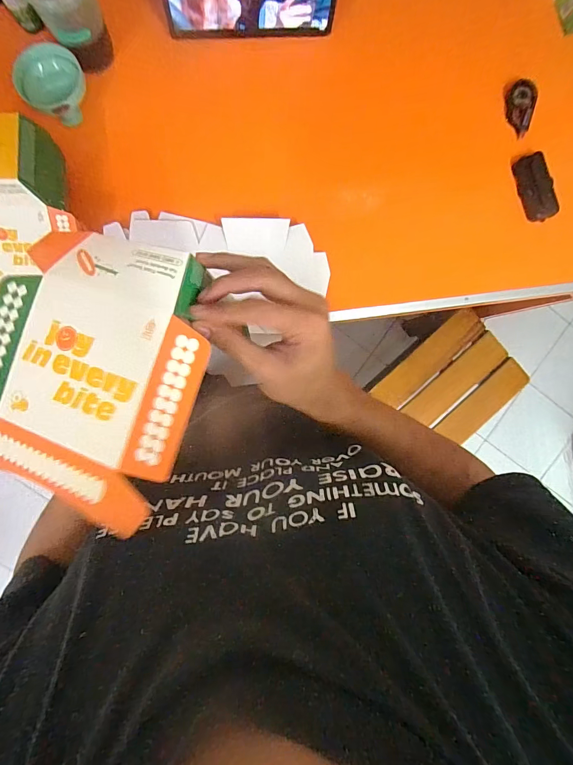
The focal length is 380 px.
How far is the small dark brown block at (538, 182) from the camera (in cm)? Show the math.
Opposite edges: (526, 154), (544, 221)
Physical size ≈ 11.6 cm
Size in pixels = √((544 - 526)² + (221 - 154)²) = 69 px
Depth = focal length · physical size / size in pixels = 380 · 11.6 / 69 = 63.9 cm
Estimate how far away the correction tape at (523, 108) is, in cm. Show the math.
Opposite edges: (531, 80), (517, 137)
Physical size ≈ 9.8 cm
Size in pixels = √((531 - 517)² + (137 - 80)²) = 59 px
Depth = focal length · physical size / size in pixels = 380 · 9.8 / 59 = 63.1 cm
